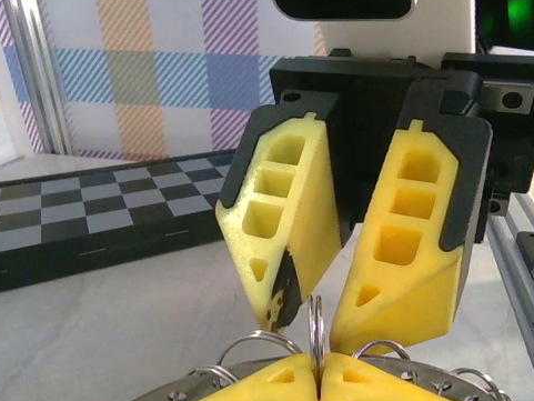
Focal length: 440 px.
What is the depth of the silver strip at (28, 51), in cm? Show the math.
Real span ≈ 4.8 cm
Edge pixels: (18, 54), (48, 47)
Span in pixels = √((48 − 18)² + (54 − 47)²) = 31 px
Depth = focal length × real span ÷ span in pixels = 440 × 4.8 ÷ 31 = 68.1 cm
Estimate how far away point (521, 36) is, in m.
0.208
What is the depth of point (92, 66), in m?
0.732
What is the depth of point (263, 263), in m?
0.115
